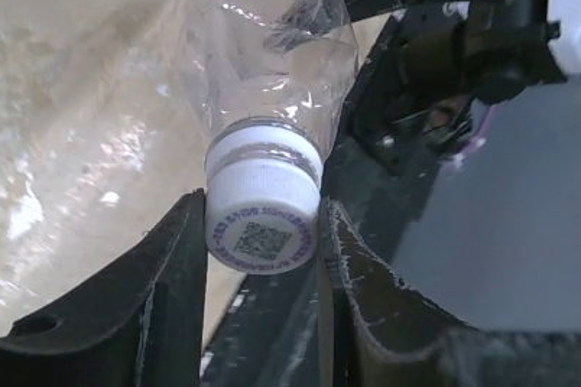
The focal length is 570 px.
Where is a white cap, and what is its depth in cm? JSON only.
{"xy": [262, 197], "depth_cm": 13.0}
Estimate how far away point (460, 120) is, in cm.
53.5
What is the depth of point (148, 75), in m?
0.359
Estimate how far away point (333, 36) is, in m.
0.191
